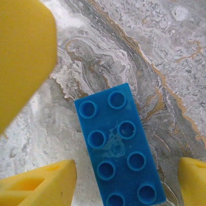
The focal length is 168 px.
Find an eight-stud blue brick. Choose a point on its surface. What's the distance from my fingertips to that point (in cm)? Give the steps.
Where the fingertips would meet: pixel (127, 166), depth ≈ 9.3 cm
Eight-stud blue brick: pixel (118, 148), depth ≈ 8.5 cm
Forward = object depth − fingertip depth = 8.5 − 9.3 = -0.8 cm
Right of the fingertips ≈ -0.5 cm
Down from the fingertips ≈ -1.3 cm
Straight-line distance = √(forward² + right² + down²) = √((-0.8)² + (-0.5)² + (-1.3)²) = 1.6 cm
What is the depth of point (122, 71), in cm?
11.1
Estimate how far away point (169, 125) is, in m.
0.10
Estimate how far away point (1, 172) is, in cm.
11.4
